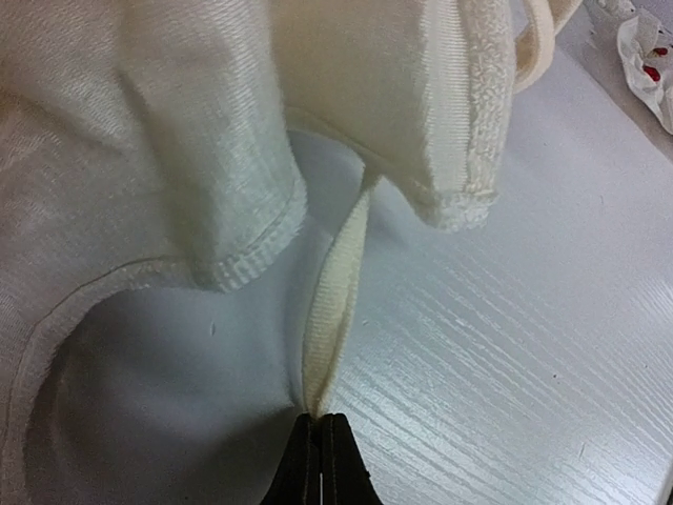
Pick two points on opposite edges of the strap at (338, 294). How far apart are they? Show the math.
Actual size: about 1.3 cm
Endpoints: (315, 289), (355, 299)
Size in pixels = sqrt((355 - 315)^2 + (299 - 289)^2) = 41 px
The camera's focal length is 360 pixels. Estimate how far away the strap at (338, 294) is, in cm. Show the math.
Depth = focal length * actual size / size in pixels = 360 * 1.3 / 41 = 11.4 cm
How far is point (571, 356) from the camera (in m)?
0.121
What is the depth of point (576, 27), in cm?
23.5
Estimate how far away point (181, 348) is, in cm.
10.0
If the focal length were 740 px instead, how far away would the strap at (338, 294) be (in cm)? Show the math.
Depth = focal length * actual size / size in pixels = 740 * 1.3 / 41 = 23.5 cm
